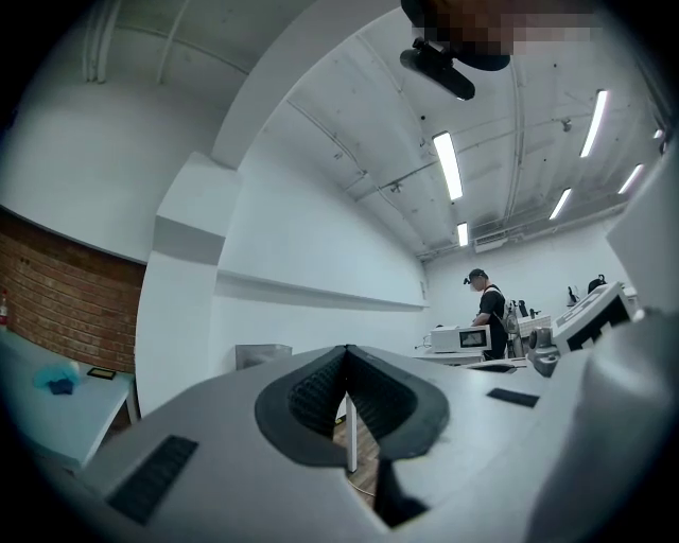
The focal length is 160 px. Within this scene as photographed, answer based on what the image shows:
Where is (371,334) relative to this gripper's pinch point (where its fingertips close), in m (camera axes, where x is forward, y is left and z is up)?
(2.019, -0.429, -0.874)

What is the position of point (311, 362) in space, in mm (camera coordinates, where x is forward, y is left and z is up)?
(79, 16, -51)

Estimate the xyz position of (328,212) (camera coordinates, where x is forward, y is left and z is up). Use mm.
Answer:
(1812, 145, 660)

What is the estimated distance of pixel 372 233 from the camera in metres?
2.59

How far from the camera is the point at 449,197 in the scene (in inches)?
102.66

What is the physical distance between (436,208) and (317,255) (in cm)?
280.9

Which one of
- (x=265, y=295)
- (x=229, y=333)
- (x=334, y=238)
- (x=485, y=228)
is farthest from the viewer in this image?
(x=485, y=228)

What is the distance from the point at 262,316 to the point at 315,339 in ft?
1.84

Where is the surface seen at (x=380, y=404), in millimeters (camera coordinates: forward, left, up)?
(67, -21, -71)

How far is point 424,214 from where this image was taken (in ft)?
10.12

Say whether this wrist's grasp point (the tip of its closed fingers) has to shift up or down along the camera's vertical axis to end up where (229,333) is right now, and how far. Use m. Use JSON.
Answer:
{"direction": "down", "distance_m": 0.385}

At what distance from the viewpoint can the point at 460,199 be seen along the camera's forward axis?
2639 millimetres

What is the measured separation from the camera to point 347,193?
7.503ft

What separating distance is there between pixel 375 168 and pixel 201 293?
2427 millimetres

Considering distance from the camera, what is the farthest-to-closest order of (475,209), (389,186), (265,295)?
(475,209) → (389,186) → (265,295)

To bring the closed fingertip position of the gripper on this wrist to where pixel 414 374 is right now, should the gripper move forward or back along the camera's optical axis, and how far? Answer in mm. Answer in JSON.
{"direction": "back", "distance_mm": 48}

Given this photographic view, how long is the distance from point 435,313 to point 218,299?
206.64 inches

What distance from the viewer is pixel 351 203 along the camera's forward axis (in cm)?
230.3

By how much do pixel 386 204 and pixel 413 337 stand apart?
2903 millimetres

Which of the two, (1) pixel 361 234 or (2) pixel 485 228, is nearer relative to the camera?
(1) pixel 361 234

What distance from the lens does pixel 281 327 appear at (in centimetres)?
121.6

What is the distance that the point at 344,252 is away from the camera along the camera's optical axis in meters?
1.85

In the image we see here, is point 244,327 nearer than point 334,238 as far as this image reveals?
Yes

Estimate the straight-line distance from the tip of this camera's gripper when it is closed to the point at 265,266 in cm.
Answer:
112.0

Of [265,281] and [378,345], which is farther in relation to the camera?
[378,345]

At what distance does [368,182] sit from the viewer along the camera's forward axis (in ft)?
6.95

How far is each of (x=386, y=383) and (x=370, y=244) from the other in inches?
95.80
